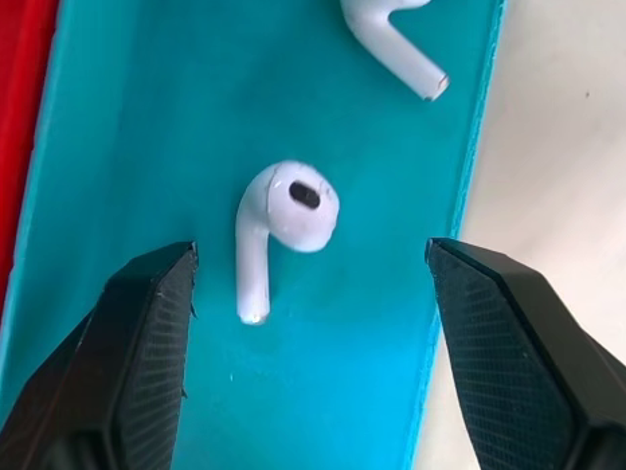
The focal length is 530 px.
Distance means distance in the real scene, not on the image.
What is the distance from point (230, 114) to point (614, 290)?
0.114 m

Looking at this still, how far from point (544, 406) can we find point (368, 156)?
7.7cm

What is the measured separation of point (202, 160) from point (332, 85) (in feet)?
0.119

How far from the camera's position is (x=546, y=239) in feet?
0.477

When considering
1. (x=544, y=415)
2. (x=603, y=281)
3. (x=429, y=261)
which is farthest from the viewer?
(x=603, y=281)

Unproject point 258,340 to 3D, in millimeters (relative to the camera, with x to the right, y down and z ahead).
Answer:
(-13, 26, 130)

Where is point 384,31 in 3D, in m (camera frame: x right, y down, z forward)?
(0.017, -0.047, 0.122)

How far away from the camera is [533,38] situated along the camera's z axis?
13.9cm

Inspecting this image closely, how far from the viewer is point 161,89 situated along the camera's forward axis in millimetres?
121

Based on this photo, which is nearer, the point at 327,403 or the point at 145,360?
the point at 145,360

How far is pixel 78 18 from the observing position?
8.3 centimetres

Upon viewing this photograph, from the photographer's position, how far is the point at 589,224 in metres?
0.147

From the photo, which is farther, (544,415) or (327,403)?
(327,403)

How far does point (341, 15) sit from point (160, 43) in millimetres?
44

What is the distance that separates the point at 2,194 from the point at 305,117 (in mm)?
70

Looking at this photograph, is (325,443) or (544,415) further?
(325,443)

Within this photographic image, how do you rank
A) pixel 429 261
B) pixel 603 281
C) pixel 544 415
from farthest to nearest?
pixel 603 281, pixel 429 261, pixel 544 415

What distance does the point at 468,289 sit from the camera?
88mm

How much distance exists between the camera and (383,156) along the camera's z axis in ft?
0.425

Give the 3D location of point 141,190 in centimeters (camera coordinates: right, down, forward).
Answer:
(-4.1, -1.1, 12.4)

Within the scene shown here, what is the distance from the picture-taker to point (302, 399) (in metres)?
0.132

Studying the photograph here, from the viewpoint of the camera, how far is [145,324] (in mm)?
69
